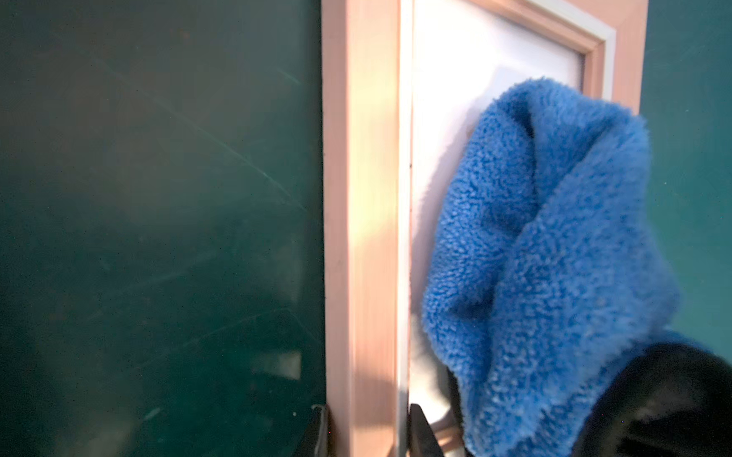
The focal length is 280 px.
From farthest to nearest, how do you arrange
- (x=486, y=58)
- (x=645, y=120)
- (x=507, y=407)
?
(x=645, y=120)
(x=486, y=58)
(x=507, y=407)

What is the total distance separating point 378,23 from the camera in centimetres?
7.6

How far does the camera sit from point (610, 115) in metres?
0.077

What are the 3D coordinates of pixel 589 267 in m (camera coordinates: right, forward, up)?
(0.054, 0.068, -0.009)

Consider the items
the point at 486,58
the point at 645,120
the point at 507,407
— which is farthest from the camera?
the point at 645,120

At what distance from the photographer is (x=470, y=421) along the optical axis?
79 mm

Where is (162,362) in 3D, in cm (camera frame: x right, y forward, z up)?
(-5.6, 7.6, -3.5)

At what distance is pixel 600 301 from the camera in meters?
0.065

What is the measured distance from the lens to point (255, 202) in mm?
83

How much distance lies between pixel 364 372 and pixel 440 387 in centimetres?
4.8

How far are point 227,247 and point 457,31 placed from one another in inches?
4.13

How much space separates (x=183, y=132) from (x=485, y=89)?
10.4 cm

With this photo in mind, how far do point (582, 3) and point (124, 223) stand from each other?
0.176 metres

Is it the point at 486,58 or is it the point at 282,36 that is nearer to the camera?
the point at 282,36

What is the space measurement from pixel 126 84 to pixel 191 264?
44 millimetres

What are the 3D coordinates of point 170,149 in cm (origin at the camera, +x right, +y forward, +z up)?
(-5.1, 7.4, 1.9)

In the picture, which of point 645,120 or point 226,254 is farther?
point 645,120

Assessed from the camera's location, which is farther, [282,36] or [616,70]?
[616,70]

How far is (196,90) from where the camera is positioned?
76 mm

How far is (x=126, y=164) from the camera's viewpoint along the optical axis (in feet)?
0.233

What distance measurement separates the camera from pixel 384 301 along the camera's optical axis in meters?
0.081

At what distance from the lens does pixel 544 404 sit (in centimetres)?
6.7

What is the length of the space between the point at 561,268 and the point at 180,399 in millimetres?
109
